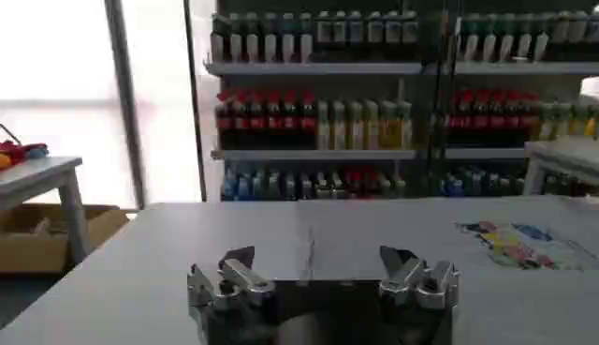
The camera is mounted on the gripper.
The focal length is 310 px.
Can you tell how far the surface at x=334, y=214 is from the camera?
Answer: About 0.554 m.
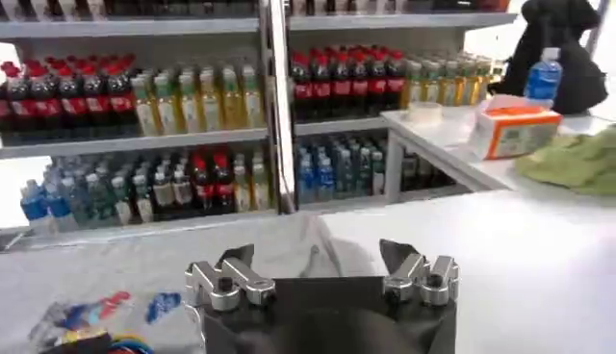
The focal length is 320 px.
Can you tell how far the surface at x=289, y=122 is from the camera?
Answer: About 1.065 m.
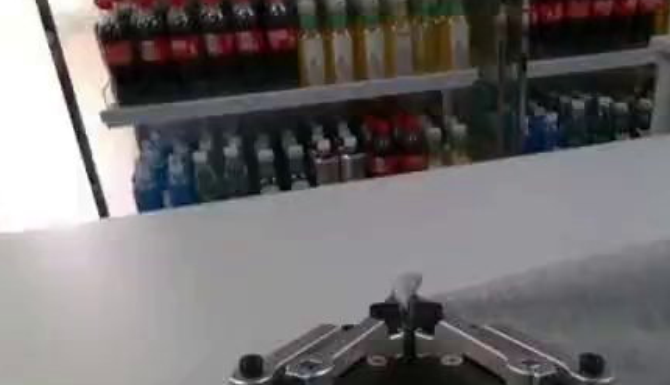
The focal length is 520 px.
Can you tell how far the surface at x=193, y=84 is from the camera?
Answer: About 1.211 m.
